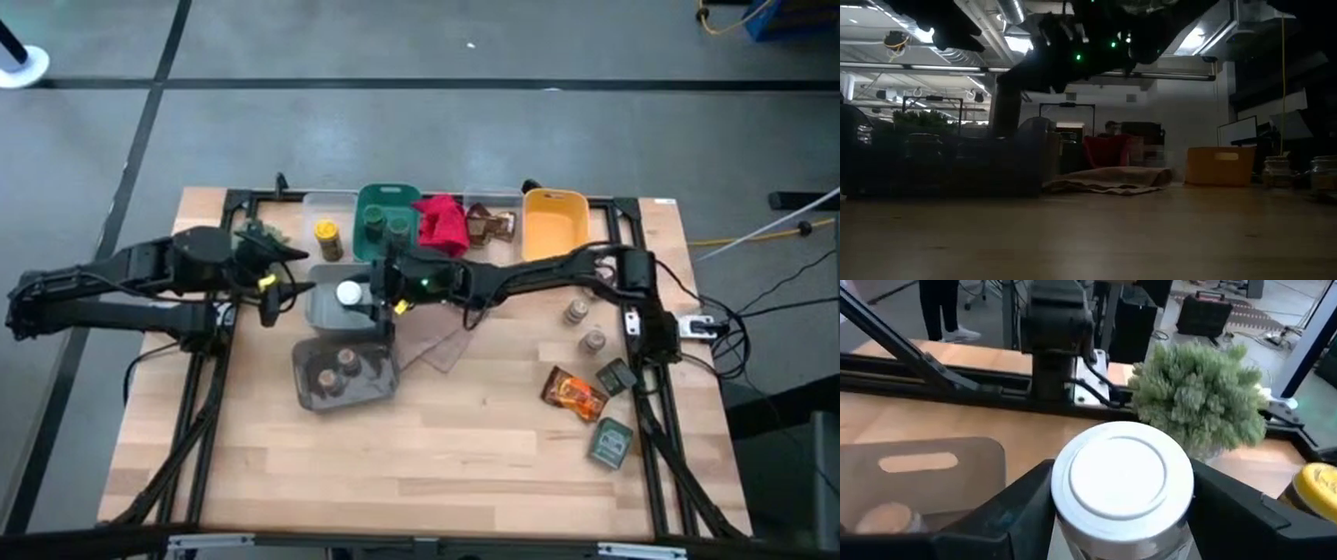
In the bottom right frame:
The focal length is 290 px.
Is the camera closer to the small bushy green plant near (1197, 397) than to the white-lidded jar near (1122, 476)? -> no
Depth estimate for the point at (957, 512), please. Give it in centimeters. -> 27.6cm
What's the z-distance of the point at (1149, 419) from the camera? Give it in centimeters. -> 35.2cm
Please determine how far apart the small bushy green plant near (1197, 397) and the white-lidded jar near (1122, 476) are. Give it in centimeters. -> 25.2cm
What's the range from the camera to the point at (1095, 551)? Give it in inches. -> 3.2in
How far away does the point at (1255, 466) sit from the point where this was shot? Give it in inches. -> 15.2in
